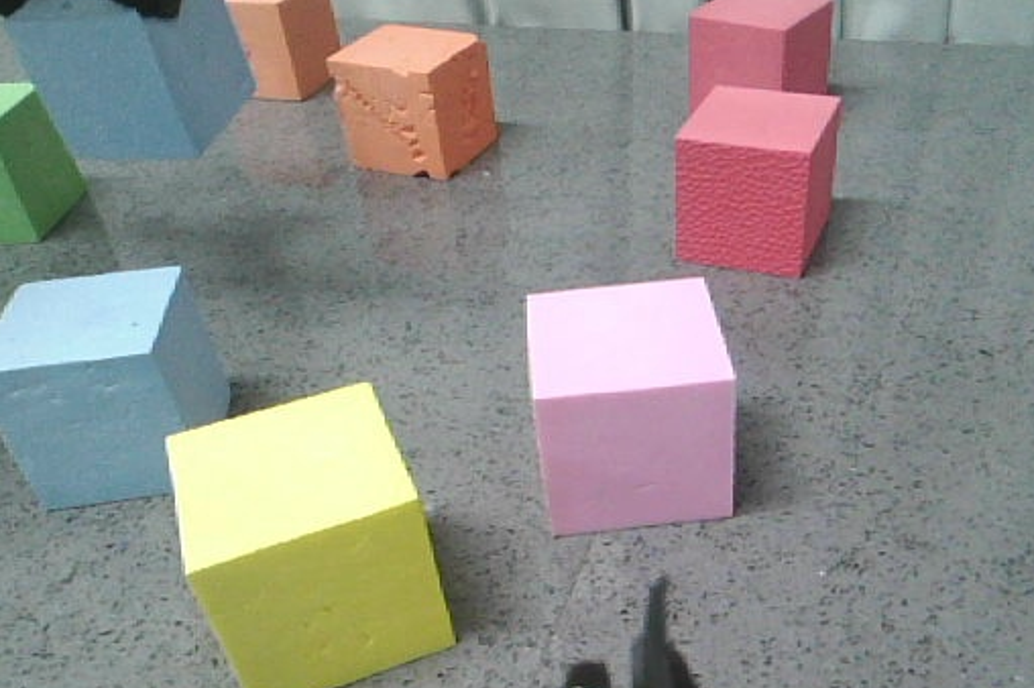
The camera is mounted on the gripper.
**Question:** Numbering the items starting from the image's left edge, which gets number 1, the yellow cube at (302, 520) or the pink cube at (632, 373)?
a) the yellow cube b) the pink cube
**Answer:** a

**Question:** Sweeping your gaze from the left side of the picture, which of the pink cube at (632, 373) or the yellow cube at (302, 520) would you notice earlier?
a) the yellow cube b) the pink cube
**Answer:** a

